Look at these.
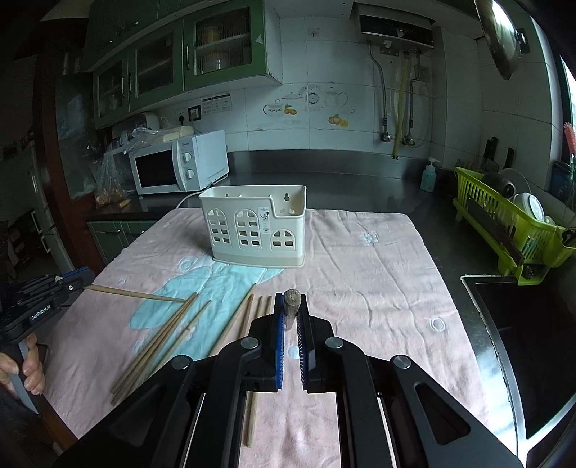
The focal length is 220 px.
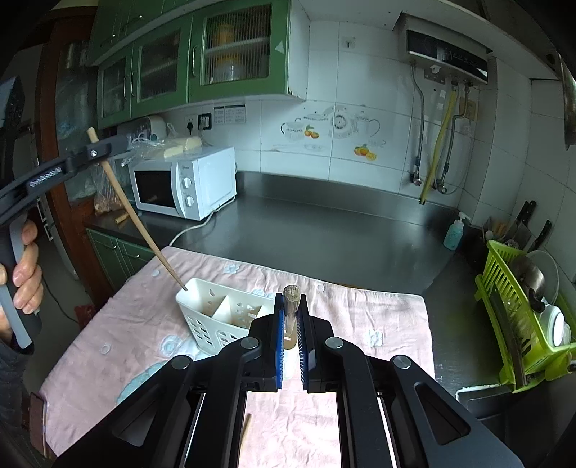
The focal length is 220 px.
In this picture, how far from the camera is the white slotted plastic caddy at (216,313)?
315 millimetres

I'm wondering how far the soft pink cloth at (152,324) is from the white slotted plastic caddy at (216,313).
229 millimetres

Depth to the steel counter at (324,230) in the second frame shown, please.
817 millimetres

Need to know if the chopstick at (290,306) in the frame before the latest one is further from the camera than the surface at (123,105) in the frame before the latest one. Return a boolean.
false

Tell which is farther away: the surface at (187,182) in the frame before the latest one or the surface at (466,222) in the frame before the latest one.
the surface at (187,182) in the frame before the latest one

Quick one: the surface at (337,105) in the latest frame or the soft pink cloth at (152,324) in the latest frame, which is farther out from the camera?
the surface at (337,105) in the latest frame

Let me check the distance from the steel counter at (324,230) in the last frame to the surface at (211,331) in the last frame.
599 millimetres

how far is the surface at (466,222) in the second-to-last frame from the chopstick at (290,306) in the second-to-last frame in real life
819 millimetres

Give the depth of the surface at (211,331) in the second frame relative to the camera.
308 millimetres

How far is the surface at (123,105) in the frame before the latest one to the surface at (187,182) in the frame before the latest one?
625 millimetres

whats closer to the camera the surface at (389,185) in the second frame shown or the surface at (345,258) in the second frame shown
the surface at (345,258) in the second frame shown

